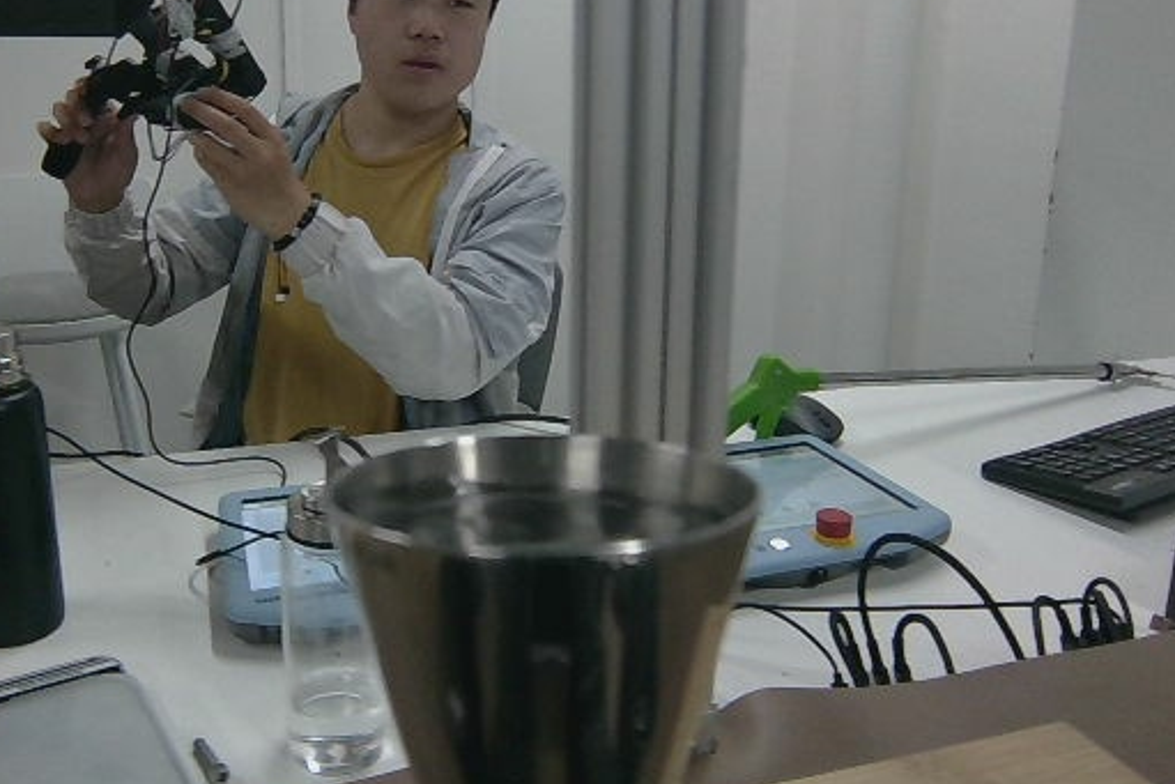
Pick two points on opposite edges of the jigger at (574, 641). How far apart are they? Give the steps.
True size ≈ 3.4 cm
Endpoints: (375, 641), (718, 641)
Apparent size = 718 - 375 = 343 px
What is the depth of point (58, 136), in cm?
107.5
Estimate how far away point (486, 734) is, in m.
0.10
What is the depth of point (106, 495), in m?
1.03
